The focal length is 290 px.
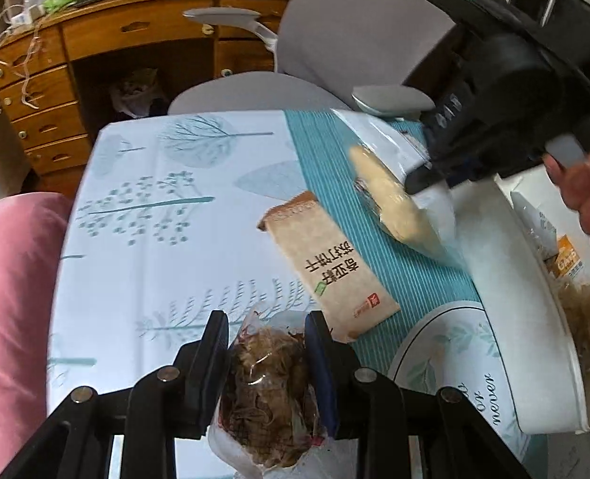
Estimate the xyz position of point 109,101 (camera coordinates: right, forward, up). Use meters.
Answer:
(-0.804, 0.995, 0.630)

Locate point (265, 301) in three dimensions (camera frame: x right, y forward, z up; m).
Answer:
(-0.021, 0.212, -0.046)

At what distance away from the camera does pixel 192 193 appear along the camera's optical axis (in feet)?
0.83

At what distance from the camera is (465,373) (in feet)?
0.67

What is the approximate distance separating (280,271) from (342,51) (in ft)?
2.11

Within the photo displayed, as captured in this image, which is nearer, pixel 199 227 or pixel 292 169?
pixel 199 227

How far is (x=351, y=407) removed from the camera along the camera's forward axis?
7.0cm

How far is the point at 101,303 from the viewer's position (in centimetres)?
18.2

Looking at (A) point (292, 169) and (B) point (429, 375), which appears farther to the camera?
(A) point (292, 169)

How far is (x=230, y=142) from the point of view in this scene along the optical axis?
0.987ft

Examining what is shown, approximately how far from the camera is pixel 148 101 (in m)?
1.10

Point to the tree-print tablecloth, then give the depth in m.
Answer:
[150,219], 0.231 m

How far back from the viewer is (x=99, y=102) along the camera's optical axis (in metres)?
0.91

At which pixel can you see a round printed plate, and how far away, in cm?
(444, 352), 21.3 cm

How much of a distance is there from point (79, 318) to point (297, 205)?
0.20 metres

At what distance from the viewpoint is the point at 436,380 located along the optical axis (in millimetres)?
198

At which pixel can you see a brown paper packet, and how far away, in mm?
[330,267], 221 mm

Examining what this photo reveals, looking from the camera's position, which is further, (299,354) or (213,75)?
(213,75)

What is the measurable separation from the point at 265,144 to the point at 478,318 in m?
0.29

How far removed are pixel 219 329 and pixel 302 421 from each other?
0.152 ft
